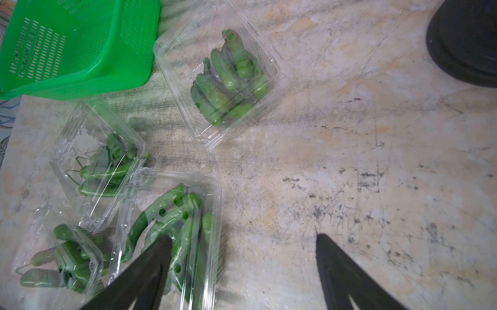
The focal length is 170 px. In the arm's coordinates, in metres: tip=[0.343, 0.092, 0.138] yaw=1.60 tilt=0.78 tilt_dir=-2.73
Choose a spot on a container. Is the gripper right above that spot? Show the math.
Container: pixel (187, 43)
Going straight down, the gripper lands at: (279, 218)
Offset right in the picture ~ -0.159 m
Offset up in the picture ~ 0.285 m
Picture right, in the arm's axes = (cos(yaw), sin(yaw)) = (cos(1.60), sin(1.60)) = (-0.029, 1.000)
Picture up, in the arm's axes = (-sin(yaw), cos(yaw)) = (-1.000, -0.029)
Move = offset right * picture right + offset up * picture up = -0.159 * (-0.029, 1.000) + 0.285 * (-1.000, -0.029) = (-0.280, -0.167) m
Target = tip + move = (0.343, 0.092) + (-0.280, -0.167) = (0.063, -0.075) m
Length of the move = sqrt((-0.280)**2 + (-0.167)**2) = 0.326 m
Lined up (within 0.02 m)? 0.326 >= 0.02, so no
